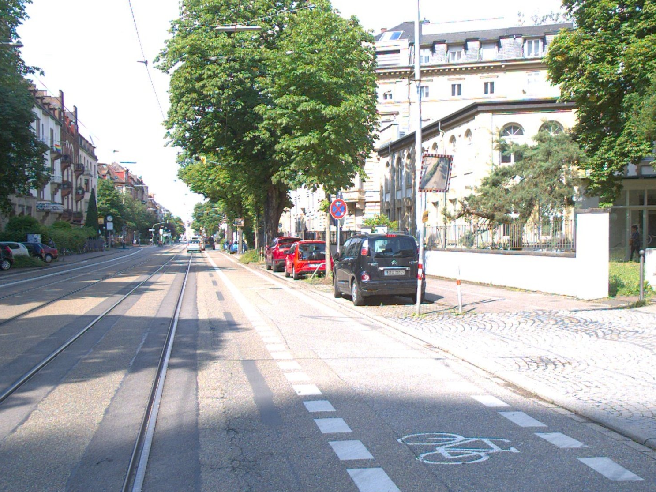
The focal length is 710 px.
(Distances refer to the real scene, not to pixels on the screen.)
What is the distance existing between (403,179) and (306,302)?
111ft

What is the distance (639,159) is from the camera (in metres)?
30.9

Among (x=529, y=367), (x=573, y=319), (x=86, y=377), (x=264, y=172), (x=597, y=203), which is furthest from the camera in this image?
(x=264, y=172)

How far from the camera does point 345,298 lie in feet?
65.0

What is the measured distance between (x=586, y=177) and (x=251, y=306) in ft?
57.4

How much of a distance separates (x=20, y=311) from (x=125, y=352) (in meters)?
6.91

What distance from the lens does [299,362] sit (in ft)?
30.3

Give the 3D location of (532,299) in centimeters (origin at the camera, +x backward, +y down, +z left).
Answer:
(-1723, 124, -499)

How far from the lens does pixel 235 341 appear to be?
1112cm

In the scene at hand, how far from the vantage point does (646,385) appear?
7.97 m

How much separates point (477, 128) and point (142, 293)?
73.2 feet

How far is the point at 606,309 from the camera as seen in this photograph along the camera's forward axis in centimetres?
1466

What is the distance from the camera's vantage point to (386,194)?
56.1 m

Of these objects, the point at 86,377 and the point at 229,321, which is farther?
the point at 229,321

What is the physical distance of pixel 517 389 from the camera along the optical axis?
8.16 meters

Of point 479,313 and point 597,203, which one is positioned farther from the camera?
point 597,203

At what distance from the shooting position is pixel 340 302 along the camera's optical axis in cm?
1860

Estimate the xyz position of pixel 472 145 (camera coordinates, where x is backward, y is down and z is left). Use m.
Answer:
(-38.58, -5.20, -7.86)

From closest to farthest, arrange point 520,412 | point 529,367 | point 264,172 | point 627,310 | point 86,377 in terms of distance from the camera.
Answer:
1. point 520,412
2. point 86,377
3. point 529,367
4. point 627,310
5. point 264,172

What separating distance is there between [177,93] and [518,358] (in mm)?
32147

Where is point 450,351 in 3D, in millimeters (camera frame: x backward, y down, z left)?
(-10605, 1509, -1831)

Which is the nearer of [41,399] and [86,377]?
[41,399]

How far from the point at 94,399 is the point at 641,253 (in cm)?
1404
